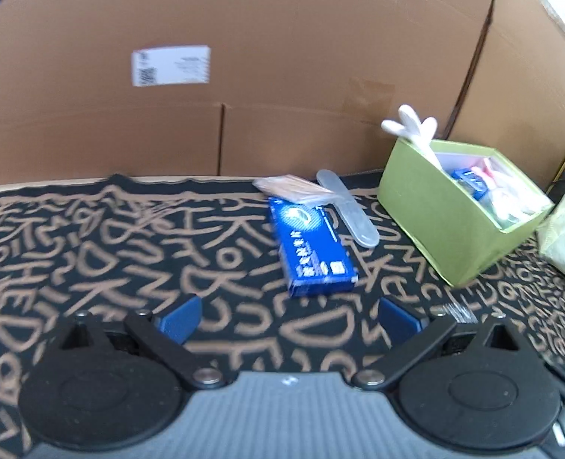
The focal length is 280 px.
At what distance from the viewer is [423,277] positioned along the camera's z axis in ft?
0.834

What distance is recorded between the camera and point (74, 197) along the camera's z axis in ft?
0.826

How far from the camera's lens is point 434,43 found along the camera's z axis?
25.6 cm

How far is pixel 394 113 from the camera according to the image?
1.070 feet

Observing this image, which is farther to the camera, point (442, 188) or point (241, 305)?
point (442, 188)

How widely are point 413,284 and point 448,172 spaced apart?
20.5cm

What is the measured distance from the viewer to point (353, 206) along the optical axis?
311 mm

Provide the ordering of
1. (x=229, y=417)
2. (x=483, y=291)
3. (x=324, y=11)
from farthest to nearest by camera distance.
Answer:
(x=483, y=291)
(x=324, y=11)
(x=229, y=417)

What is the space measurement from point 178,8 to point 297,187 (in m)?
0.237

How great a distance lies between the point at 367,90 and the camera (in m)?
0.296

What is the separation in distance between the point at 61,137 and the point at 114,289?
0.695ft

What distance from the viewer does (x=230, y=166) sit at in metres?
0.331

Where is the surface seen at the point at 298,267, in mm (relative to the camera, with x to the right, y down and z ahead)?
(12, 30, 216)

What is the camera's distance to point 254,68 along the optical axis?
255mm

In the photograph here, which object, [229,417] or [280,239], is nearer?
[229,417]

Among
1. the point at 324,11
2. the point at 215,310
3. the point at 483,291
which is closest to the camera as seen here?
the point at 215,310

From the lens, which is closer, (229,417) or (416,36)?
(229,417)

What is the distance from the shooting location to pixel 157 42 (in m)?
0.209

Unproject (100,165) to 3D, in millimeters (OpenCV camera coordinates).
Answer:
(-222, -78, 281)

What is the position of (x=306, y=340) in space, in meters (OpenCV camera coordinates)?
(0.017, 0.079, 0.187)

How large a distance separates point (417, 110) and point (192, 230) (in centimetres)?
32.6

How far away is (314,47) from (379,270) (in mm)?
240

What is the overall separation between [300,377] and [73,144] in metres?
0.345
